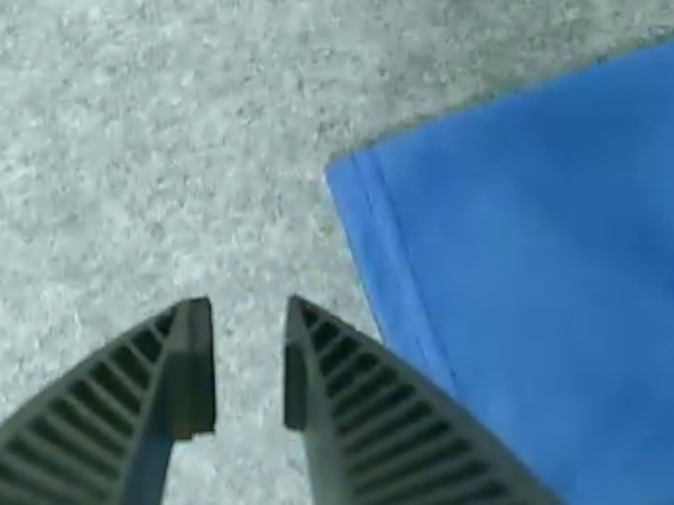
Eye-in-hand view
the spot at (198, 45) camera range ... 32.4 centimetres
the spot at (256, 167) observed depth ... 31.8 centimetres
the spot at (469, 134) depth from viewpoint ... 30.3 centimetres
the spot at (469, 134)–the spot at (266, 453) distance ... 13.1 centimetres
the spot at (547, 68) z-depth ... 30.8 centimetres
the spot at (103, 469) observed depth ... 9.7 centimetres
